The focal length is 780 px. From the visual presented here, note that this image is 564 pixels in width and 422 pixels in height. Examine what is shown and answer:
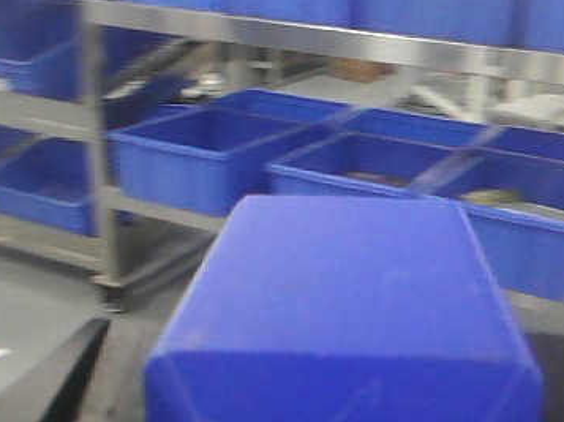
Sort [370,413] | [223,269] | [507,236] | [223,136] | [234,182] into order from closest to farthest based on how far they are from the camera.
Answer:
[370,413], [223,269], [507,236], [234,182], [223,136]

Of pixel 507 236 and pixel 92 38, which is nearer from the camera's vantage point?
pixel 507 236

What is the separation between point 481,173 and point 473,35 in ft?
1.407

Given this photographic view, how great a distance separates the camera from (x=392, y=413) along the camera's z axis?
0.259 ft

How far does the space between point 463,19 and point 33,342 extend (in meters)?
1.428

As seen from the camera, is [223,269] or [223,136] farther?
[223,136]

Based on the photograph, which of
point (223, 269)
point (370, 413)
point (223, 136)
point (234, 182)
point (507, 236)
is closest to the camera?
point (370, 413)

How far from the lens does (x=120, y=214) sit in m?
2.199

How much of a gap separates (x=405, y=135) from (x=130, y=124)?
78.4 cm

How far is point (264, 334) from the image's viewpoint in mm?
86

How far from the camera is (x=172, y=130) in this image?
7.199 feet

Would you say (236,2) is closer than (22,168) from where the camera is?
Yes

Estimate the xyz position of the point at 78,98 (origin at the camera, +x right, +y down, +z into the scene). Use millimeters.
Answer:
(-570, -316, 2220)

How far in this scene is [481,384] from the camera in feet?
0.261

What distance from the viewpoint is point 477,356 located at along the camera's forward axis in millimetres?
82

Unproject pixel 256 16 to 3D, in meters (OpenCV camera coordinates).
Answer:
(-0.056, -0.446, 1.788)

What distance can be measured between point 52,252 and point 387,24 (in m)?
1.247

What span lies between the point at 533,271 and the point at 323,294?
1532mm

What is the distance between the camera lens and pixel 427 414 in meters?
0.078

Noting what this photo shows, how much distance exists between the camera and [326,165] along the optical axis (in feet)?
6.491

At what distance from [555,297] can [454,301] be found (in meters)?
1.515

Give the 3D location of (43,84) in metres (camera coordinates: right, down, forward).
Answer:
(-0.655, -0.349, 2.187)

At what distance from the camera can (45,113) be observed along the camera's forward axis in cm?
214.9
